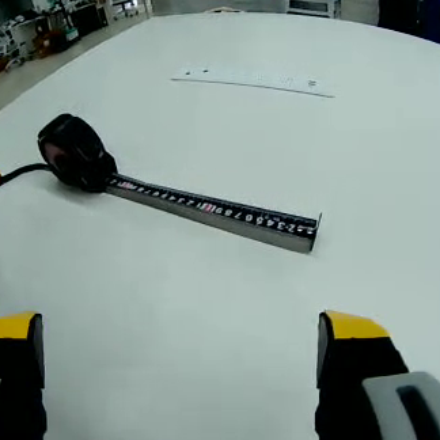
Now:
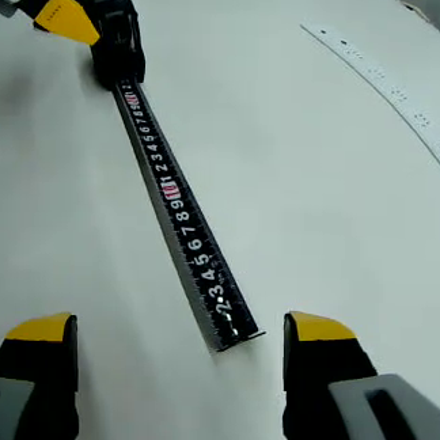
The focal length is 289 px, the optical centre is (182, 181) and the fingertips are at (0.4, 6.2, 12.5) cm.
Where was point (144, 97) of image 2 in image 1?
[132, 178]
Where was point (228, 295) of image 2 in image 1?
[288, 221]
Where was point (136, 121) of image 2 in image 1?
[145, 193]
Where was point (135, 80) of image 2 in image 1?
[114, 174]
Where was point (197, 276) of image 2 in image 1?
[265, 228]
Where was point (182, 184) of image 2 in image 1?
[210, 200]
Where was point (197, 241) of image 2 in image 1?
[248, 215]
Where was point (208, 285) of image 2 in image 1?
[273, 227]
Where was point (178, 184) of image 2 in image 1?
[208, 202]
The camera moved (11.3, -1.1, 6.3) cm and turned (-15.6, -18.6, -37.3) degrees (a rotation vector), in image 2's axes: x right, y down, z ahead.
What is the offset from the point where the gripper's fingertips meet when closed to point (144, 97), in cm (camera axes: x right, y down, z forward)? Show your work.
Match in image 1: (132, 178)
Lens distortion: small
With the camera's turn undone = (132, 178) rotated by (15.6, 18.6, 37.3) degrees = (259, 101)
Shift in x = 259 - 144 = 115 px
Pixels from centre = 259 - 182 = 77 px
Depth = (focal length * move right - pixels from centre * move ahead) / shift = (289 * 11.3 - 77 * 6.3) / 115 = (3265.7 - 485.1) / 115 = 2780.6 / 115 = 24.2 cm
Right of the camera: about -3.3 cm
Down from the camera: about -7.3 cm
From the fingertips = (right, down, depth) - fingertips = (-3.3, -7.3, 24.2) - (0.4, 6.2, 12.5) = (-3.7, -13.5, 11.7) cm
If I closed now, would that point be between the fingertips? no
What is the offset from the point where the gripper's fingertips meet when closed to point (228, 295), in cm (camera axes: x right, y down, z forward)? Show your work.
Match in image 1: (288, 221)
Lens distortion: small
With the camera's turn undone = (288, 221) rotated by (15.6, 18.6, 37.3) degrees = (370, 243)
Shift in x = 370 - 228 = 142 px
Pixels from centre = 370 - 182 = 188 px
Depth = (focal length * move right - pixels from centre * move ahead) / shift = (289 * 11.3 - 188 * 6.3) / 142 = (3265.7 - 1184.4) / 142 = 2081.3 / 142 = 14.7 cm
Right of the camera: about 2.5 cm
Down from the camera: about 6.2 cm
From the fingertips = (right, down, depth) - fingertips = (2.5, 6.2, 14.7) - (0.4, 6.2, 12.5) = (2.1, 0.0, 2.2) cm
If I closed now, would that point be between the fingertips? no
